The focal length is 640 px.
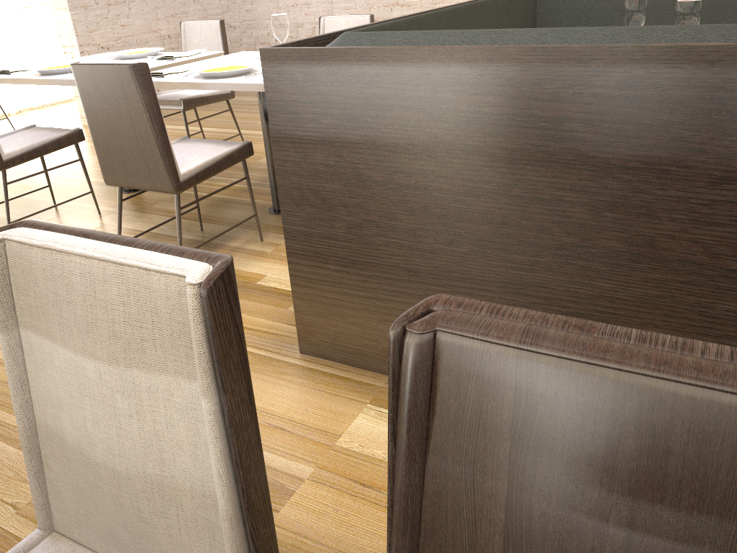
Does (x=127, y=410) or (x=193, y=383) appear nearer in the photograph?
(x=193, y=383)

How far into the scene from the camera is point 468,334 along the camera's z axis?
1.62 feet

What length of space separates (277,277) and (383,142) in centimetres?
117

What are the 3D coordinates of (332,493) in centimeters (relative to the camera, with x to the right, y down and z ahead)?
(-9, 59, 155)

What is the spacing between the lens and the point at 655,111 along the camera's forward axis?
1328 mm

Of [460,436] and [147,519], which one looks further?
[147,519]

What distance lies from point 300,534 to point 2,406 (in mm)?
1125

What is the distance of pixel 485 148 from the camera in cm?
154

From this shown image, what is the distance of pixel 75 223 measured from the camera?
3.46m

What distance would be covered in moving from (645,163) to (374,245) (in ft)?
2.45

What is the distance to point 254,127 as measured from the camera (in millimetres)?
5342

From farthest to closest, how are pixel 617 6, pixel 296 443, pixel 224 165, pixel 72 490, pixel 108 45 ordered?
1. pixel 108 45
2. pixel 617 6
3. pixel 224 165
4. pixel 296 443
5. pixel 72 490

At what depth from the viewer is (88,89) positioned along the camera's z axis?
2446 mm

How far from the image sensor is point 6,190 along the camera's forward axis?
3.10m

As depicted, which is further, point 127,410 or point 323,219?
point 323,219

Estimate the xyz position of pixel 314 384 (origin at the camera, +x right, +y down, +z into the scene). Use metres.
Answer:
(-0.17, 0.42, 1.97)

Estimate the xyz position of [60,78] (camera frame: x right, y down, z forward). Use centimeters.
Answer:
(-154, -86, 319)

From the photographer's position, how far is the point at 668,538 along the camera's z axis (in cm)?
45

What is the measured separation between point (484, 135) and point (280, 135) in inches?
23.9

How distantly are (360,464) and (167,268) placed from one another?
114cm

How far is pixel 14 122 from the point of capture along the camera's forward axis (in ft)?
20.6

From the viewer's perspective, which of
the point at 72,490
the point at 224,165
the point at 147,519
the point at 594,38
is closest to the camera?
the point at 147,519

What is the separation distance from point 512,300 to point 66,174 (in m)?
3.72
